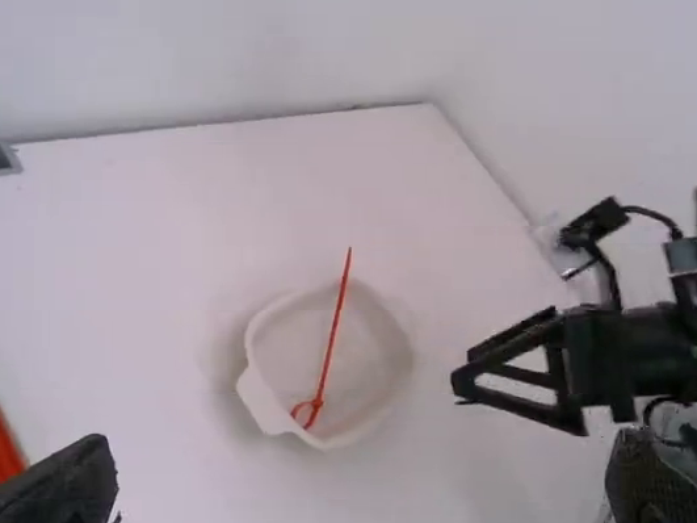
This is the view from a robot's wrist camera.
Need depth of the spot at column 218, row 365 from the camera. 0.460 m
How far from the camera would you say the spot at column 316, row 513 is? 0.433 m
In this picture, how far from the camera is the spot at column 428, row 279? 0.702 m
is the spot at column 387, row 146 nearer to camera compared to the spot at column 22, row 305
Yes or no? No
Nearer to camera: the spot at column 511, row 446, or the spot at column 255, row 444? The spot at column 255, row 444
